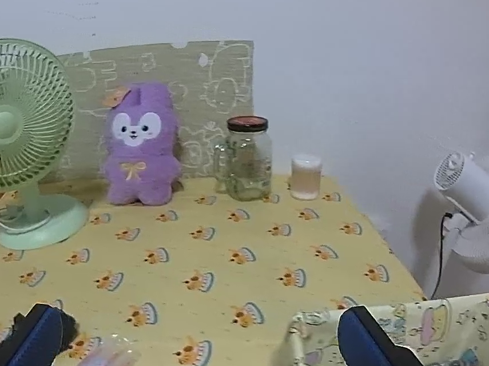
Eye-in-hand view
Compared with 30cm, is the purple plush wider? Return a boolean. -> false
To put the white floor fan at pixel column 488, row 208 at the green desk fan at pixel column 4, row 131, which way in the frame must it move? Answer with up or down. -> up
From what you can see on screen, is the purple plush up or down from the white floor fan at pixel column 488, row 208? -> up
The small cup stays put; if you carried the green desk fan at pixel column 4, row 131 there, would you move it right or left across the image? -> right
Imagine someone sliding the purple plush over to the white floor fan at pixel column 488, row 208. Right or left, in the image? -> right
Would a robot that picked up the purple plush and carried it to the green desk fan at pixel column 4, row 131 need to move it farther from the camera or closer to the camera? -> closer
